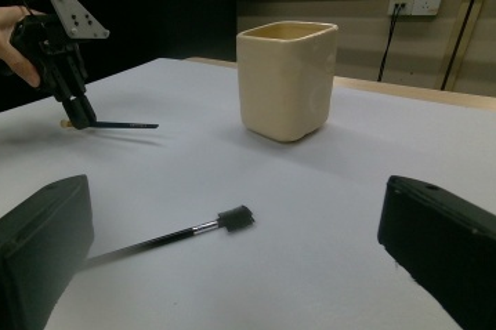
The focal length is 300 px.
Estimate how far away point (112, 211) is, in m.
0.268
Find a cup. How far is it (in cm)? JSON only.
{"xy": [286, 49], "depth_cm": 26.8}
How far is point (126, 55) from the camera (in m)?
0.980
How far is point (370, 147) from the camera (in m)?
0.306
